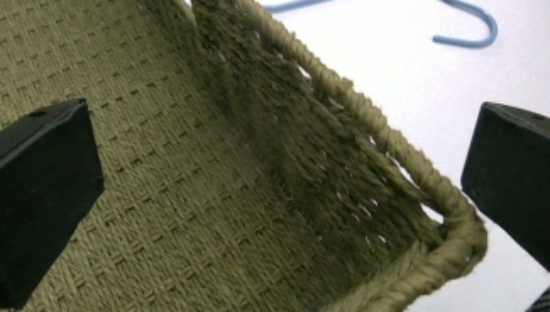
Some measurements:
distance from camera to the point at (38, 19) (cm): 27.8
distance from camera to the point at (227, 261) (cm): 19.8
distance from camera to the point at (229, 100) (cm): 22.1
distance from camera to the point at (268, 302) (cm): 18.9
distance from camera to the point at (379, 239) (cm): 14.1
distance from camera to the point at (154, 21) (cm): 28.2
